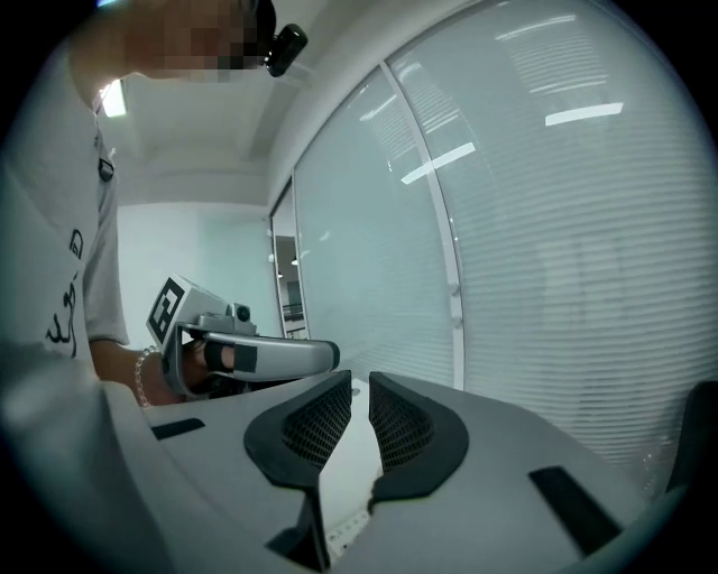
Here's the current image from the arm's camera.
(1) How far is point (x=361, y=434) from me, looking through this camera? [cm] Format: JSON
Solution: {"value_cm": 43.1}
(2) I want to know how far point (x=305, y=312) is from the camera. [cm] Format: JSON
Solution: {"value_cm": 115.6}
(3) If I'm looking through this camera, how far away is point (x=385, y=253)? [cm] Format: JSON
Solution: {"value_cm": 64.0}
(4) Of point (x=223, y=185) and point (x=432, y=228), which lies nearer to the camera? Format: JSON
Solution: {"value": "point (x=432, y=228)"}
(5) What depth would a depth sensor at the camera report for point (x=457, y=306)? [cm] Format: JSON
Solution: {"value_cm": 43.8}
